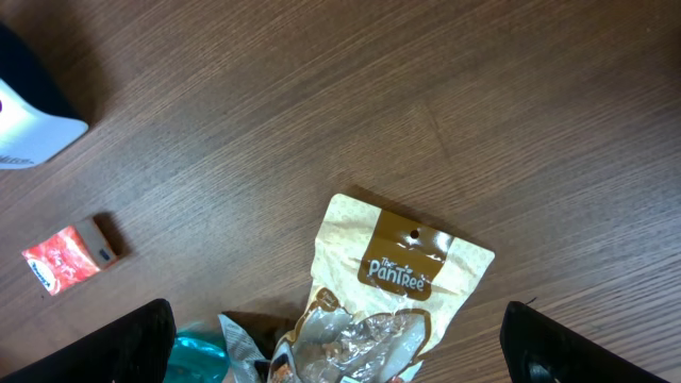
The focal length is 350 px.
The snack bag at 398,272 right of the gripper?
Yes

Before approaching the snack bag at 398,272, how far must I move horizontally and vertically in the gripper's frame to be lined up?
5.1 cm to the right / 11.4 cm down

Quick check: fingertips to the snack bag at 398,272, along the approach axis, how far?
16.6 cm

